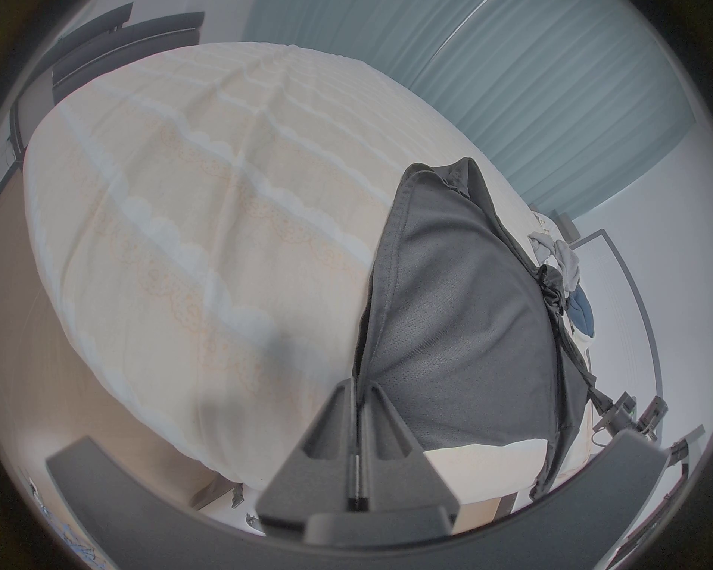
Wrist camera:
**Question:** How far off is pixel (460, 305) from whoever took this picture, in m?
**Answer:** About 0.165 m.

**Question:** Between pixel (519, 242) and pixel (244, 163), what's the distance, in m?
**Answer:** About 0.556 m.

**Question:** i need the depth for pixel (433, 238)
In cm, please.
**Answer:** About 18.3 cm.

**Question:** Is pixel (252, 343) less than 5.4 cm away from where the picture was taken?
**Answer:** Nope.

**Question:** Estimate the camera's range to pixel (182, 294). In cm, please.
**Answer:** About 7.2 cm.

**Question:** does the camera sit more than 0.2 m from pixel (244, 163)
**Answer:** Nope.

